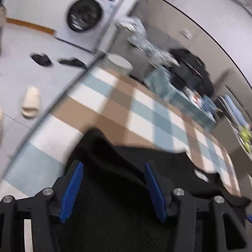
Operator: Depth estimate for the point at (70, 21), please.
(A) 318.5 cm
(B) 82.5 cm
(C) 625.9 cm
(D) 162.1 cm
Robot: D
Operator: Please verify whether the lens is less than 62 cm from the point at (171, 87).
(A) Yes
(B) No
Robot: B
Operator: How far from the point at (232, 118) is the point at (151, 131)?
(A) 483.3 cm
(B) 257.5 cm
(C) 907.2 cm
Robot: B
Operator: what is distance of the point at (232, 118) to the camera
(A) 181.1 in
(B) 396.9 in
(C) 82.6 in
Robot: C
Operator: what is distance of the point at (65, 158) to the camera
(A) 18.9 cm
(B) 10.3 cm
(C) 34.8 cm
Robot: A
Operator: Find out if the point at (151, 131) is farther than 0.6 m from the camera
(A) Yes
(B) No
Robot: B
